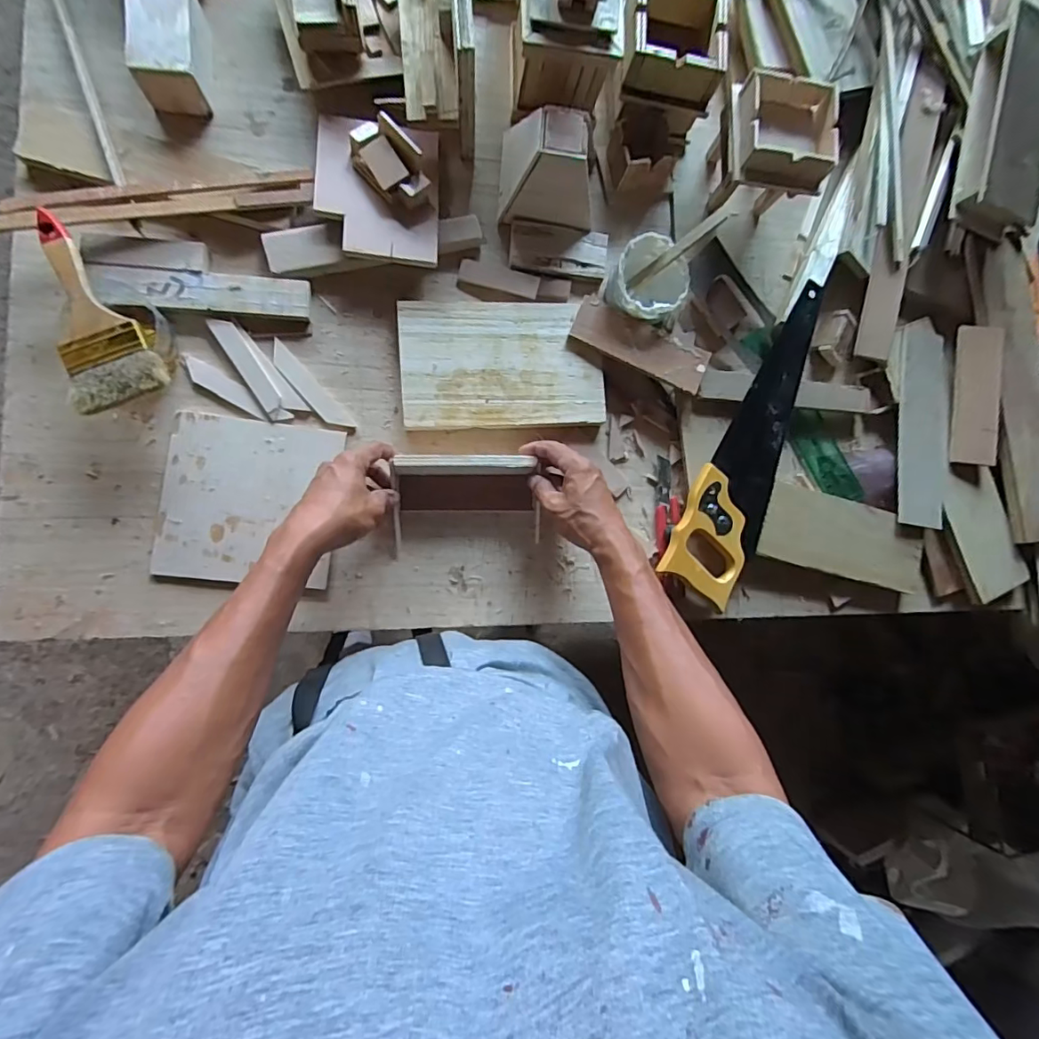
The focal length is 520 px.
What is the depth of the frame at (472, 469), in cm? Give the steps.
Edges: (393, 546), (537, 460)
Real size parallel to the image plane ≈ 18.5 cm
Size in the image = sqrt((537 - 393)^2 + (546 - 460)^2) = 168 px
Depth = focal length * real size / size in the image = 520 * 18.5 / 168 = 57.3 cm
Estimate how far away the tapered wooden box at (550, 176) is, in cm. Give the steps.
Edges: (547, 106), (547, 224)
Real size parallel to the image plane ≈ 13.5 cm
Size in the image = 224 - 106 = 118 px
Depth = focal length * real size / size in the image = 520 * 13.5 / 118 = 59.5 cm
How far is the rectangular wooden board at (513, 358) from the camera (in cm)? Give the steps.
Edges: (400, 375), (602, 372)
Real size parallel to the image plane ≈ 23.3 cm
Size in the image = sqrt((602 - 400)^2 + (375 - 372)^2) = 202 px
Depth = focal length * real size / size in the image = 520 * 23.3 / 202 = 60.0 cm
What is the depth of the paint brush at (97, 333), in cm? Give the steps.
Edges: (43, 208), (116, 406)
Real size parallel to the image plane ≈ 19.7 cm
Size in the image = sqrt((116 - 43)^2 + (406 - 208)^2) = 211 px
Depth = focal length * real size / size in the image = 520 * 19.7 / 211 = 48.5 cm
